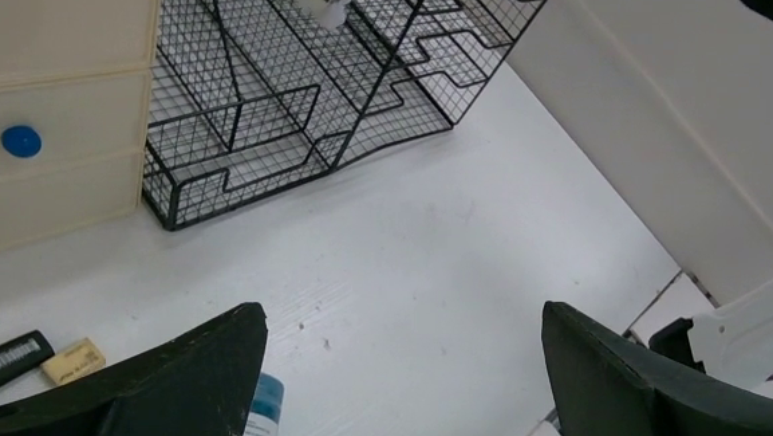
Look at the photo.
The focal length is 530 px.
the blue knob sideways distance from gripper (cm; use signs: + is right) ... -22.8
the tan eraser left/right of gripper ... left
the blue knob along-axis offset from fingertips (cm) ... 16.3
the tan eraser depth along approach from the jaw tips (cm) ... 9.1
